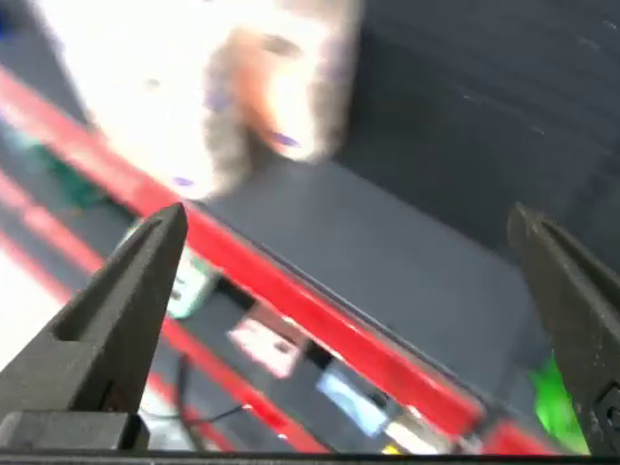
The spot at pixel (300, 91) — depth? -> Roughly 38.6 cm.
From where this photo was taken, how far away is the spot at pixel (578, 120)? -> Roughly 43.8 cm.
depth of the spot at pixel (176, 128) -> Roughly 33.4 cm.
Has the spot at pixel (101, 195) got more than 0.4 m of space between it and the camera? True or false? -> True.
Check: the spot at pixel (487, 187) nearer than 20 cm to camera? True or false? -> False.
